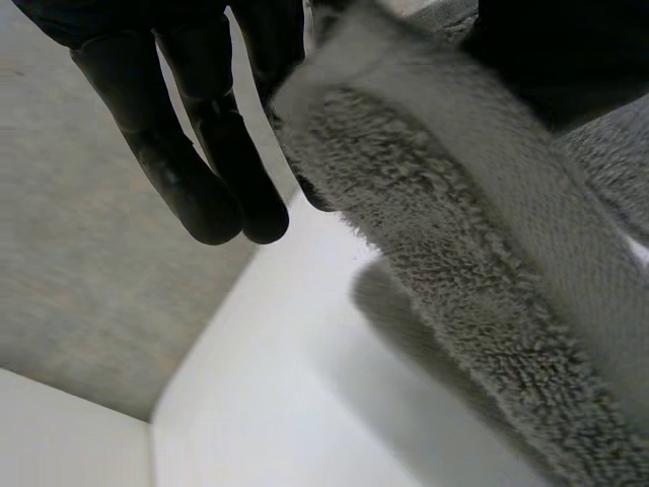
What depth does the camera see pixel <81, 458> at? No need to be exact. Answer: roughly 44 centimeters
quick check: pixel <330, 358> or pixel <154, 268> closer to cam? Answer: pixel <330, 358>
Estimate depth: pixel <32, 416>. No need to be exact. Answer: roughly 46 centimeters
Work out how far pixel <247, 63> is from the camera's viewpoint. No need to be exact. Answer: roughly 59 centimeters
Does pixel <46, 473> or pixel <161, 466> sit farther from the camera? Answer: pixel <161, 466>
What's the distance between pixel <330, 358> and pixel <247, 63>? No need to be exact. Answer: roughly 46 centimeters
